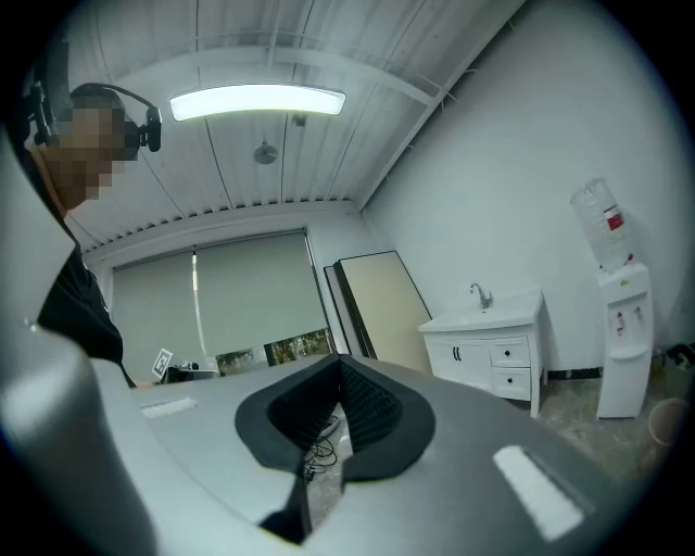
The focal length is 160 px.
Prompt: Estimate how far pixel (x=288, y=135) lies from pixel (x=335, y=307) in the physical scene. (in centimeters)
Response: roughly 207.5 cm

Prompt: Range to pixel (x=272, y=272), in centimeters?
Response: About 229.6 cm from the camera.

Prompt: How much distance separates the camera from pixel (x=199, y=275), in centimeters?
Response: 191.9 cm from the camera.

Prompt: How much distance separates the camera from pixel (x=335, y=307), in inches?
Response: Depth: 83.8 in.

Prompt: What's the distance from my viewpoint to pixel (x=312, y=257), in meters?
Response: 2.510 m or so.

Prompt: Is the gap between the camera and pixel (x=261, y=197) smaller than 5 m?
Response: yes

